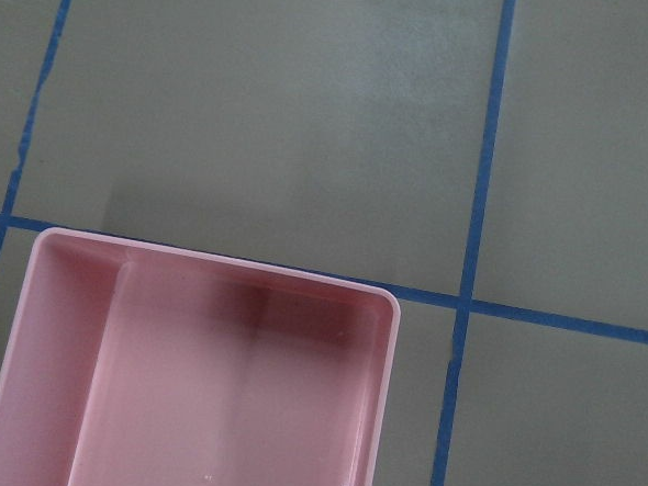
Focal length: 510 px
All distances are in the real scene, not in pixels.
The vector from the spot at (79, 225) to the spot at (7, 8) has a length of 23.3 cm.
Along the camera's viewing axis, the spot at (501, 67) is 43.5 cm out.
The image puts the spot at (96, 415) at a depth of 41.9 cm.
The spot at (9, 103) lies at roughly 46.9 cm from the camera.
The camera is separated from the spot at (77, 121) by 46.0 cm.
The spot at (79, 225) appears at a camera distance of 44.7 cm.
